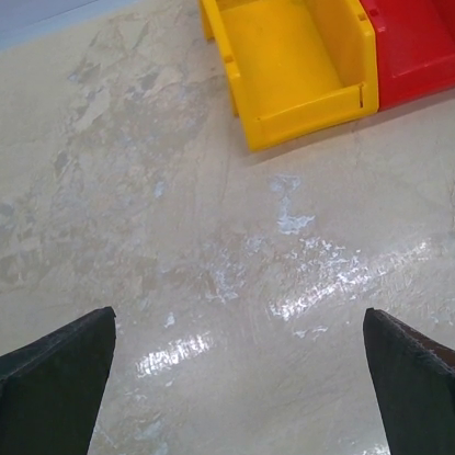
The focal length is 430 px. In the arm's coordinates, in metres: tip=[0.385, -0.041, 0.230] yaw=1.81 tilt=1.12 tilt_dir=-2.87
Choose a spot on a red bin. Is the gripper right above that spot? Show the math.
Red bin: pixel (443, 30)
Where the gripper would land: (259, 347)
Offset right in the picture ≈ 0.182 m
Offset up in the picture ≈ 0.308 m
Picture right, in the arm's axes = (cos(yaw), sin(yaw)) = (cos(1.81), sin(1.81)) = (-0.237, 0.972)
Picture up, in the arm's axes = (-sin(yaw), cos(yaw)) = (-0.972, -0.237)
Move = offset right × picture right + offset up × picture up = 0.182 × (-0.237, 0.972) + 0.308 × (-0.972, -0.237) = (-0.343, 0.104) m
New position = tip + move = (0.385, -0.041) + (-0.343, 0.104) = (0.042, 0.063) m
Length of the move = √((-0.343)² + 0.104²) = 0.358 m
Lined up (within 0.02 m)? 0.358 ≥ 0.02, so no
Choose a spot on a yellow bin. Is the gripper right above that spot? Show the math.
Yellow bin: pixel (296, 40)
Where the gripper would land: (259, 347)
Offset right in the picture ≈ 0.035 m
Offset up in the picture ≈ 0.298 m
Picture right, in the arm's axes = (cos(yaw), sin(yaw)) = (cos(1.81), sin(1.81)) = (-0.237, 0.972)
Picture up, in the arm's axes = (-sin(yaw), cos(yaw)) = (-0.972, -0.237)
Move = offset right × picture right + offset up × picture up = 0.035 × (-0.237, 0.972) + 0.298 × (-0.972, -0.237) = (-0.298, -0.037) m
New position = tip + move = (0.385, -0.041) + (-0.298, -0.037) = (0.087, -0.078) m
Length of the move = √((-0.298)² + (-0.037)²) = 0.300 m
Lined up (within 0.02 m)? 0.300 ≥ 0.02, so no
